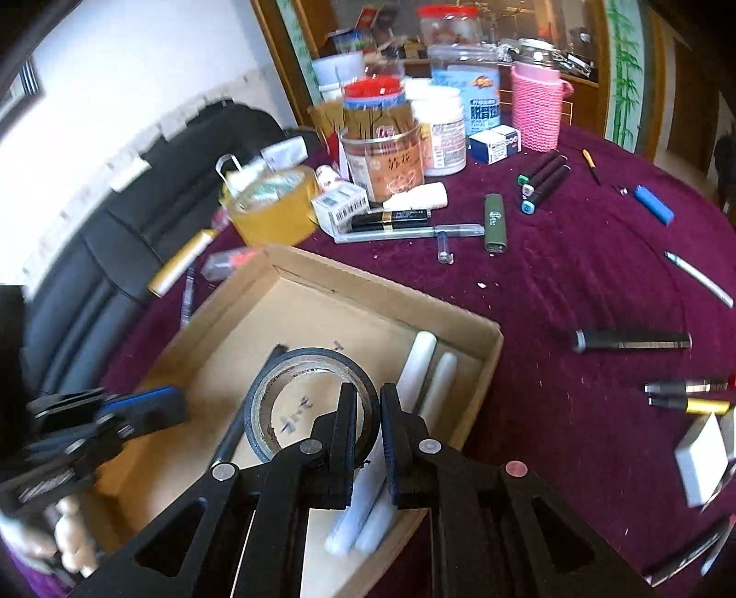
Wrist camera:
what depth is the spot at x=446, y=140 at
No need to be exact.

27 cm

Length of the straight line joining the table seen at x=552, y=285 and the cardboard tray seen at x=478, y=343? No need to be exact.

10 cm

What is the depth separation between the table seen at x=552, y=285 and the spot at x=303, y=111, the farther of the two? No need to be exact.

109 cm

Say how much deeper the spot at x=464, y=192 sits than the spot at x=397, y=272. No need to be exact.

5 cm

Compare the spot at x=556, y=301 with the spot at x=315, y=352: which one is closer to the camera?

The spot at x=315, y=352

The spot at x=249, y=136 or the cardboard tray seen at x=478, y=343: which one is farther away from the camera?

The spot at x=249, y=136

